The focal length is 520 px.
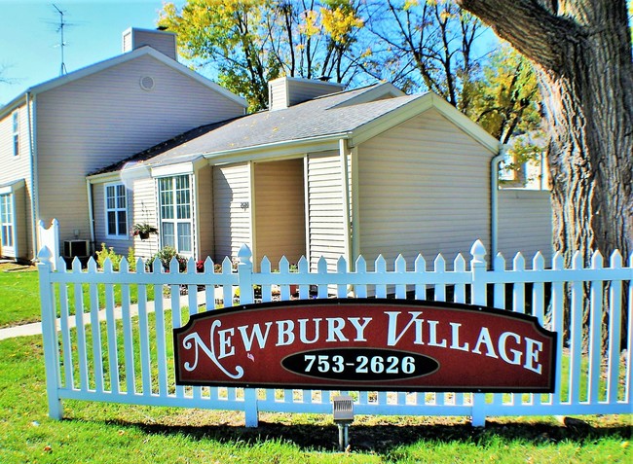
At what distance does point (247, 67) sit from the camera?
3247cm

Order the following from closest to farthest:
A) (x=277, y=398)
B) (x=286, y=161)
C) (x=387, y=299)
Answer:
1. (x=387, y=299)
2. (x=277, y=398)
3. (x=286, y=161)

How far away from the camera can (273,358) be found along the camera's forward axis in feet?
13.0

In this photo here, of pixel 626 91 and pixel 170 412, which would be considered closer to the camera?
pixel 170 412

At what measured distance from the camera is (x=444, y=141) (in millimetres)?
11391

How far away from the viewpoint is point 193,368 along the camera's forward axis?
4.09 metres

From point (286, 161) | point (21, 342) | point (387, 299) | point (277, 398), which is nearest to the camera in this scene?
point (387, 299)

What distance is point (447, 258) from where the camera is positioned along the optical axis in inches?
454

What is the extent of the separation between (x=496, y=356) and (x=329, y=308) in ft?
4.17

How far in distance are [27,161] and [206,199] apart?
8.60 metres

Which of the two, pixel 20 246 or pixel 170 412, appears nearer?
pixel 170 412

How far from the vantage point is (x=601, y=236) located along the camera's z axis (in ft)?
17.6

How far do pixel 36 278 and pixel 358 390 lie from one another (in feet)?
39.5

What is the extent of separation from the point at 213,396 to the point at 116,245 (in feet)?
47.0

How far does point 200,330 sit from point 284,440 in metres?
1.05

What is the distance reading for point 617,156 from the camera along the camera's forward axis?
208 inches

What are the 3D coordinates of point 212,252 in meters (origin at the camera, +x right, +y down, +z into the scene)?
(-2.62, 0.52, 13.16)

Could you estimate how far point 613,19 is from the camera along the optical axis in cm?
524

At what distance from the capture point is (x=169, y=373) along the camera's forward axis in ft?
18.2

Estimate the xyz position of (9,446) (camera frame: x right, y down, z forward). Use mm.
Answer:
(-2251, 1577, 3812)

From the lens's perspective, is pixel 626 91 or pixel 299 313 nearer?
pixel 299 313

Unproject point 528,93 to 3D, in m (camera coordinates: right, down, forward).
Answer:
(8.67, -5.66, 21.31)

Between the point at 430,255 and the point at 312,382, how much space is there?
302 inches
